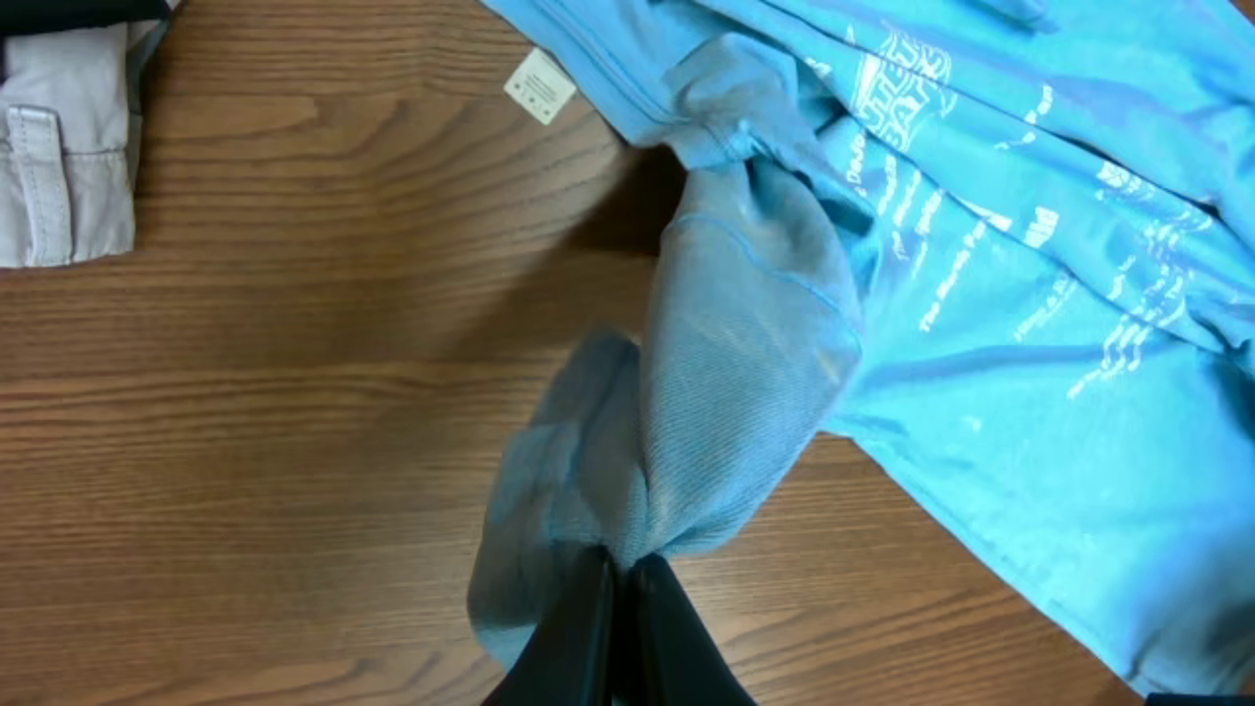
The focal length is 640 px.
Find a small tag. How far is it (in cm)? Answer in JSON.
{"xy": [538, 87], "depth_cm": 29.6}
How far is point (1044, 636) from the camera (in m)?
0.409
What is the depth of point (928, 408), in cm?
36.1
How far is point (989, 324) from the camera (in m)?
0.356
